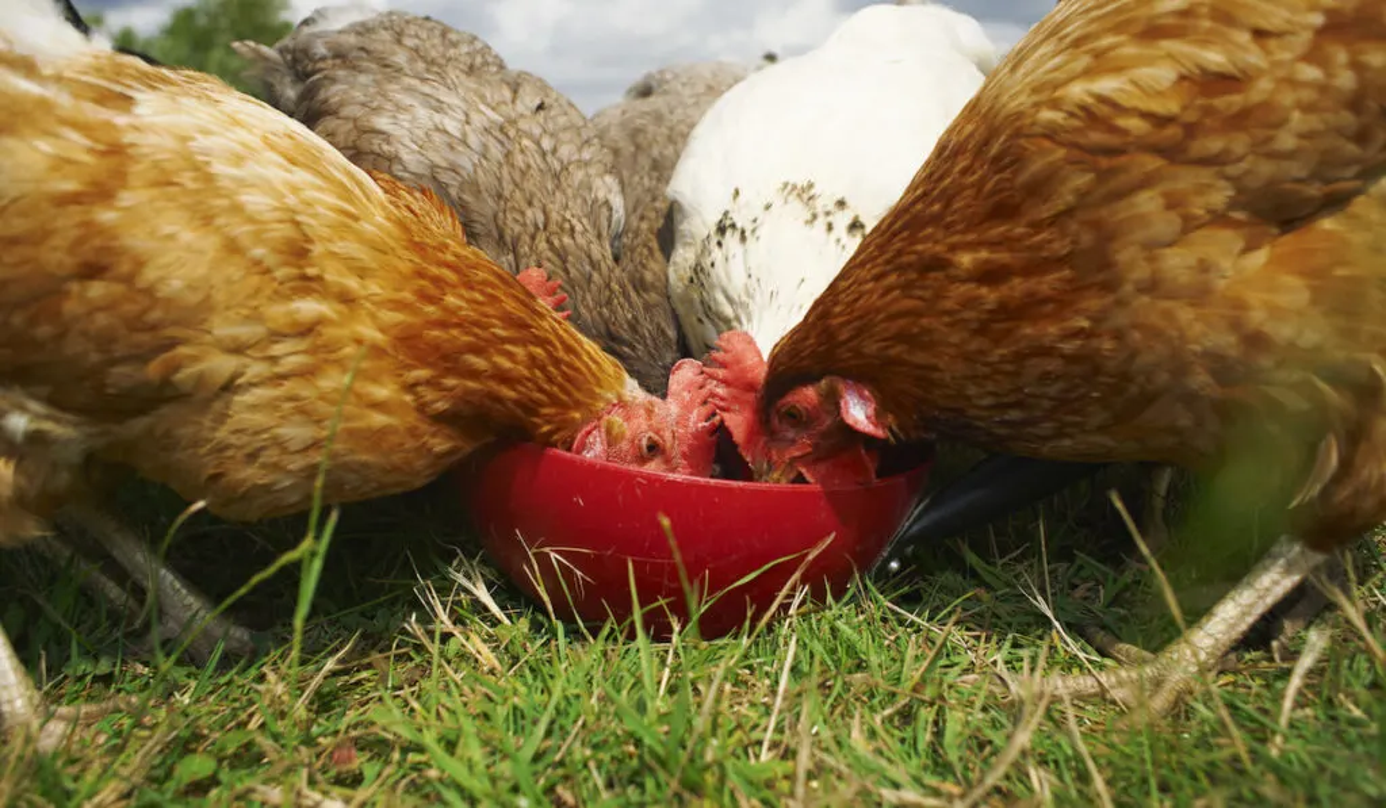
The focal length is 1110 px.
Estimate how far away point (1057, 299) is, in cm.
41.4
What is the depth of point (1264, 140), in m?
0.389
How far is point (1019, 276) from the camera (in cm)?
42.1
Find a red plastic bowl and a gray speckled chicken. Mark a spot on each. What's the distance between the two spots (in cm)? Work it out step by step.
Red plastic bowl: pixel (707, 531), depth ≈ 43.9 cm
Gray speckled chicken: pixel (647, 182), depth ≈ 83.7 cm
Offset in the image plane ≈ 22.1 cm
Depth offset = 83.7 − 43.9 = 39.8 cm
Total distance = √(offset in the image plane² + depth offset²) = √(22.1² + 39.8²) = 45.5 cm
